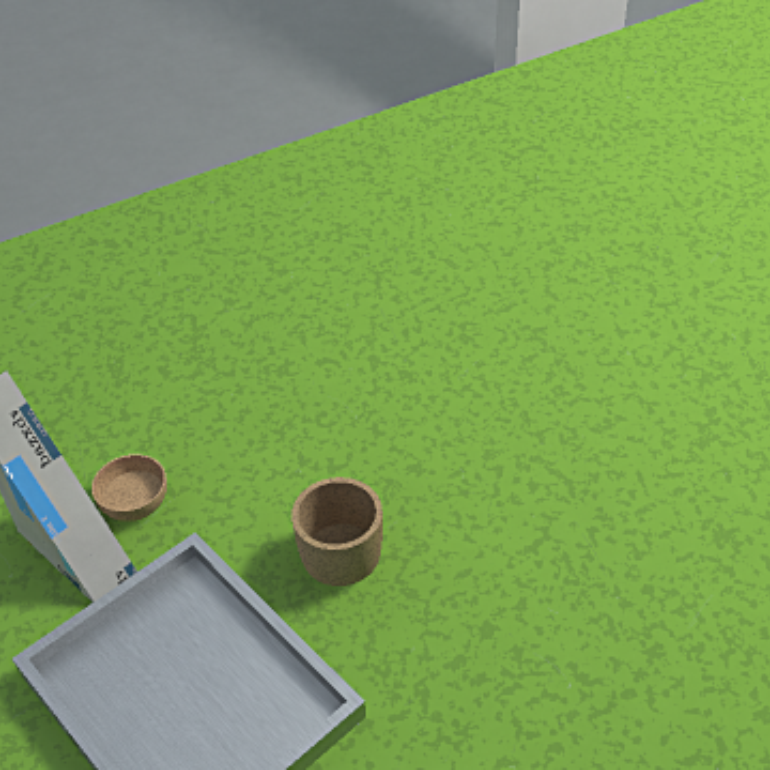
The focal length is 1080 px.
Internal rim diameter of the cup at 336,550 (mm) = 62
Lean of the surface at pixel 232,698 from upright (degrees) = 90
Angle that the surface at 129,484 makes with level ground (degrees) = 2
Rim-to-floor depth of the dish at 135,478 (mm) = 17
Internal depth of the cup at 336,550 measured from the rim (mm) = 52
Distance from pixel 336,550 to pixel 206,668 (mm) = 130
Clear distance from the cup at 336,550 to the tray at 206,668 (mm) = 47
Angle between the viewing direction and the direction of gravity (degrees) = 44
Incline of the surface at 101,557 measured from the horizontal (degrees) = 55
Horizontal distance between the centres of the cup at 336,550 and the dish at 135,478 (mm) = 191
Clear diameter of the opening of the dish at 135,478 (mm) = 59
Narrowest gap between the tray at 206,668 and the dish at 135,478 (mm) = 52
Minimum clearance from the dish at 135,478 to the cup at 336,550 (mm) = 125
